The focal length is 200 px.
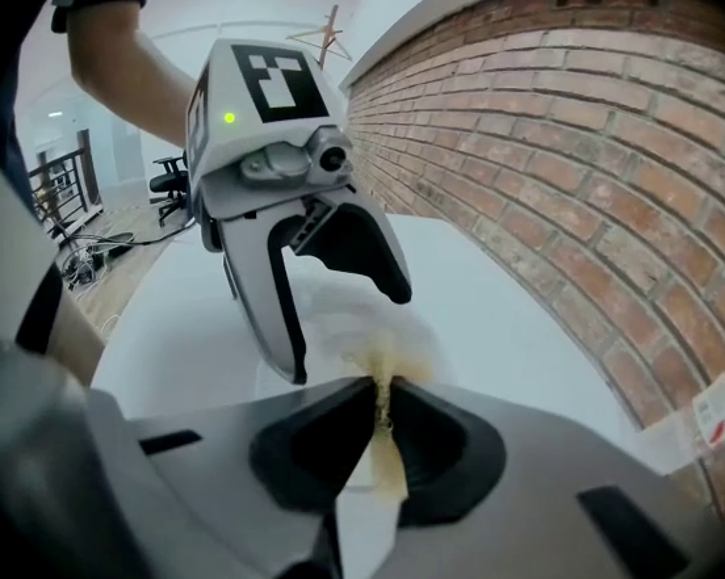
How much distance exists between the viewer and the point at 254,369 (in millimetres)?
151

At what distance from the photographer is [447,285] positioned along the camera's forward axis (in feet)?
0.936

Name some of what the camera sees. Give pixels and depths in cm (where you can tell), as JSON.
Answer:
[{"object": "yellow-brown sponge", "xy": [382, 368]}, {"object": "plate", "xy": [335, 306], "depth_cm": 21.6}]

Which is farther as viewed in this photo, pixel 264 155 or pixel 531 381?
pixel 531 381

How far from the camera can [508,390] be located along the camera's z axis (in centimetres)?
16.2

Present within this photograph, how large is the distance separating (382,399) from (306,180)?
140mm

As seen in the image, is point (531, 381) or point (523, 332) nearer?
point (531, 381)

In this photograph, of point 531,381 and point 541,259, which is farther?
point 541,259

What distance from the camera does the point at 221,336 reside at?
166 millimetres

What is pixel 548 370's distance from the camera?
18.1 centimetres

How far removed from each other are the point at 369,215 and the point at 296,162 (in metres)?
0.069

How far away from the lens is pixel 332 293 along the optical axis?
0.232 metres

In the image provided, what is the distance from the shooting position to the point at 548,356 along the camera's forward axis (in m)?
0.198

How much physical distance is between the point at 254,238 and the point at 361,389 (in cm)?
9.6

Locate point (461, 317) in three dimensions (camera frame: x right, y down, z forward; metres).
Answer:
(0.128, 0.037, 0.237)

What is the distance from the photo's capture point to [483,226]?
0.398m

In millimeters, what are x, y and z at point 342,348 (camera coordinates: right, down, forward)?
(-19, 55, 179)

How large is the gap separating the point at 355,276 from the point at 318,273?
1.92 inches
